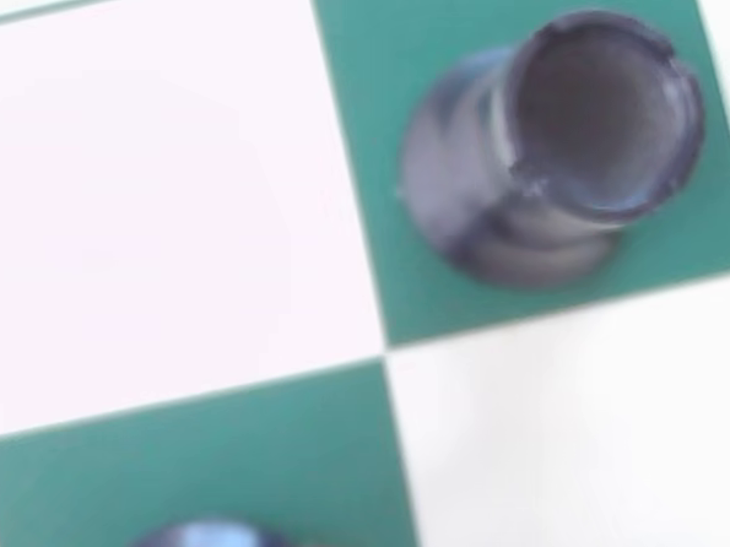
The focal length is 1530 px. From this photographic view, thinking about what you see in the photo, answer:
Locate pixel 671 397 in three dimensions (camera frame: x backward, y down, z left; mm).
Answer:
(-137, 11, -29)

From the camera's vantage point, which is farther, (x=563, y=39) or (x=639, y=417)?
(x=639, y=417)

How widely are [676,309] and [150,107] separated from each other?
0.170 ft

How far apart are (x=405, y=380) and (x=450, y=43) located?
0.031 metres

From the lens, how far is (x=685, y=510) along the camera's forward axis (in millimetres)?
136

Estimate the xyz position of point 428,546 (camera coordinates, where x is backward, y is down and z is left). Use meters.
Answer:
(-0.134, 0.024, -0.006)

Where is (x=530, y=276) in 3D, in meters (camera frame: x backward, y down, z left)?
(-0.132, 0.000, -0.015)

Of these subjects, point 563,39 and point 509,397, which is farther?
point 509,397

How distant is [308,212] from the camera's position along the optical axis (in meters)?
0.135

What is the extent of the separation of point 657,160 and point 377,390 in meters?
0.040

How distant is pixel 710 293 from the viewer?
138 mm

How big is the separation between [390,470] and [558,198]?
0.039m

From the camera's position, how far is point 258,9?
136 mm

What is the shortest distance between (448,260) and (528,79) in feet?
0.099

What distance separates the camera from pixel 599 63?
0.106m

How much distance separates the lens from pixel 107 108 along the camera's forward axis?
0.134m

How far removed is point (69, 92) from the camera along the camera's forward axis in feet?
0.440

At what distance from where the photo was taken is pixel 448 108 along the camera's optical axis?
0.422 feet

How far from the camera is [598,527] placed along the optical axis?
0.136 metres
